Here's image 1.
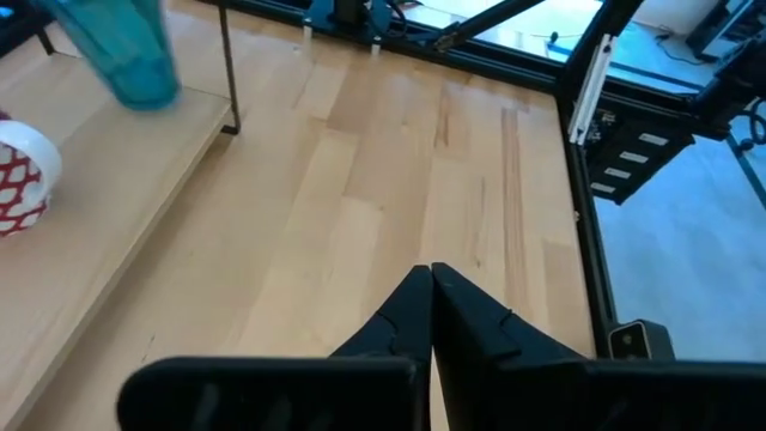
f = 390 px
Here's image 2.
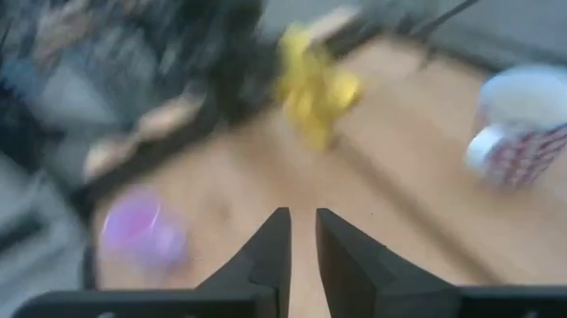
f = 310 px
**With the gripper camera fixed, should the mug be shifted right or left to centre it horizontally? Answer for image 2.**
left

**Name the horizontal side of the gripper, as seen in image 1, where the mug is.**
left

